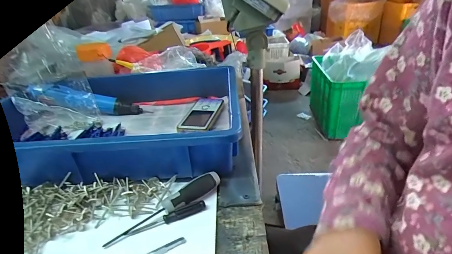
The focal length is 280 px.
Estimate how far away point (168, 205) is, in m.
0.325
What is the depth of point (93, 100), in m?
0.555
